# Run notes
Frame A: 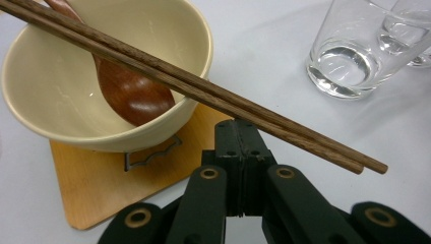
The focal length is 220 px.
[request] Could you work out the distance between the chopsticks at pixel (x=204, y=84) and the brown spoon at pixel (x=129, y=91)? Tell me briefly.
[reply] Around 7.9 cm, point to point.
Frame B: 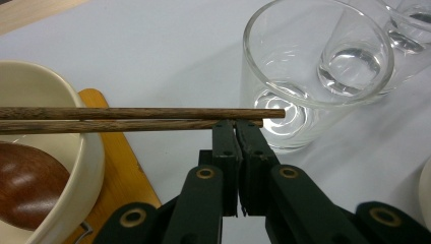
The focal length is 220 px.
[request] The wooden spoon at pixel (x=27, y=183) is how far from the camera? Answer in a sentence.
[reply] That's 13.2 cm.
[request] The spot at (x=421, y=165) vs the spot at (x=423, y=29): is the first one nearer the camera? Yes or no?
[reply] no
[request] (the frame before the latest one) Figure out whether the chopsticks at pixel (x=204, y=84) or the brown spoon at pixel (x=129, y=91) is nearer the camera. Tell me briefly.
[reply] The chopsticks.
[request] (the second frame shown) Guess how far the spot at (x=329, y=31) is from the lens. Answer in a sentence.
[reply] It's about 13.9 cm away.
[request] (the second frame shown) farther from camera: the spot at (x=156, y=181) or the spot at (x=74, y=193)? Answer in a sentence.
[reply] That's the spot at (x=156, y=181).
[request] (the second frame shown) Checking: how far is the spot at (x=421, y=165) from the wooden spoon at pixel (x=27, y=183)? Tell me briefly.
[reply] About 27.3 cm.
